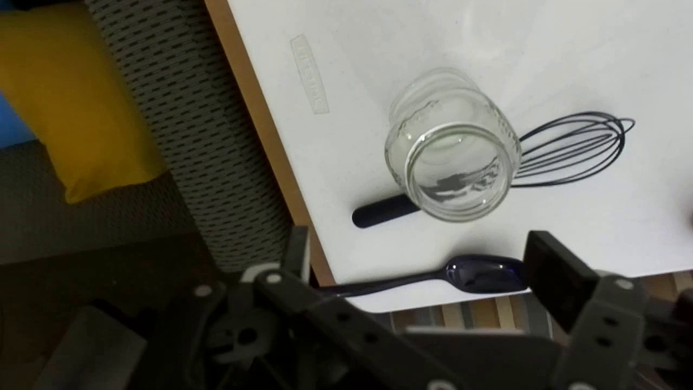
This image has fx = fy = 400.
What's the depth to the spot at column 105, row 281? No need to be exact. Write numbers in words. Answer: one hundred fifty-one centimetres
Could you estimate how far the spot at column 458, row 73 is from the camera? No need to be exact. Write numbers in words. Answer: thirty-seven centimetres
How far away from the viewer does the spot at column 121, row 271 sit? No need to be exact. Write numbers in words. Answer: one hundred forty-eight centimetres
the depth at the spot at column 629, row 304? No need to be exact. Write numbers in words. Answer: ten centimetres
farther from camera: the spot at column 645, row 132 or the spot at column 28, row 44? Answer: the spot at column 28, row 44
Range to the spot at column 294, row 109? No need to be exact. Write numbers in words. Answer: forty-one centimetres
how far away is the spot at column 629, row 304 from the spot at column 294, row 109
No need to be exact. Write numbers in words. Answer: thirty-five centimetres
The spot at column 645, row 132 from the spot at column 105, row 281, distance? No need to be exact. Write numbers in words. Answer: one hundred sixty-nine centimetres
